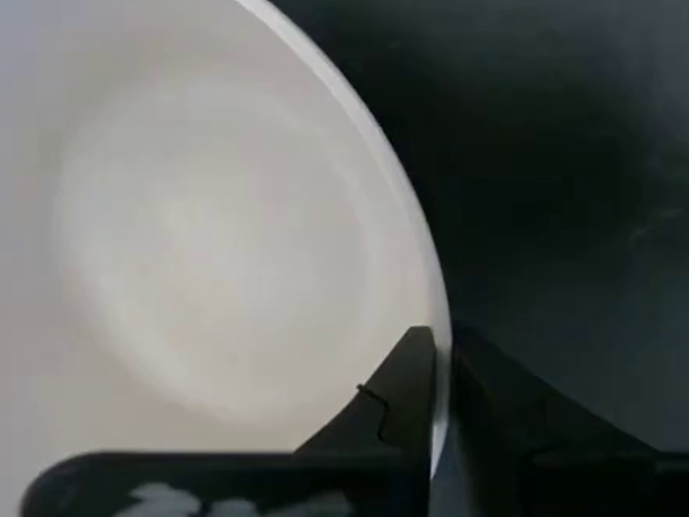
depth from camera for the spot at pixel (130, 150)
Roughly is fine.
17 cm
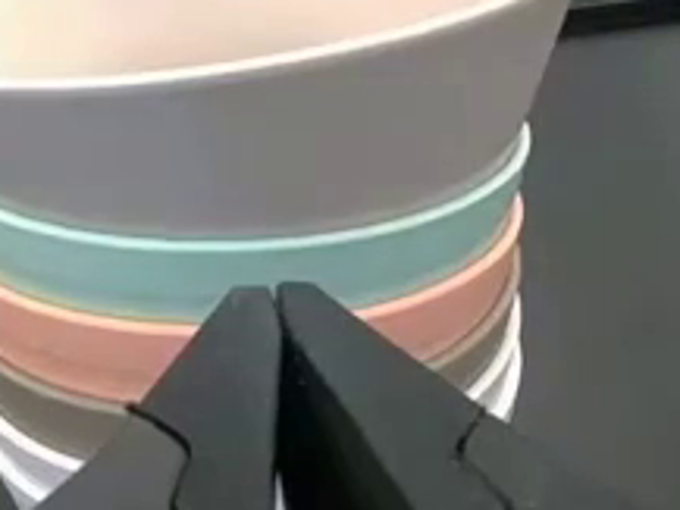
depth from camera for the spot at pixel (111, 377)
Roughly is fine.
21 cm
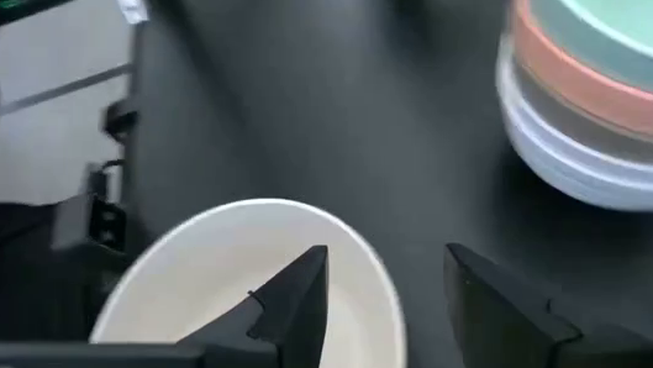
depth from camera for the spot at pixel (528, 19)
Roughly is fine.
18 cm
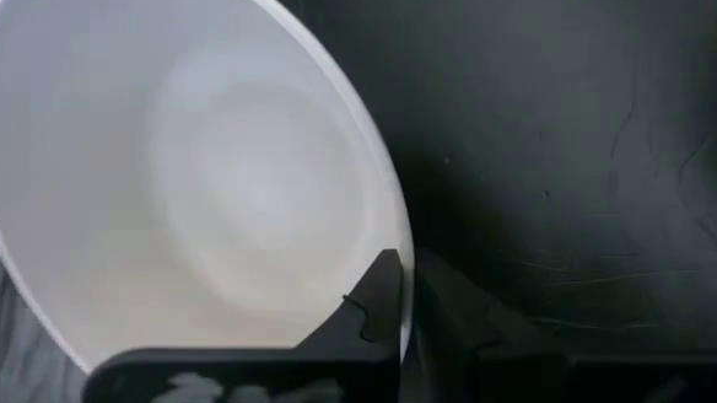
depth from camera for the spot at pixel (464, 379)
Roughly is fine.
6 cm
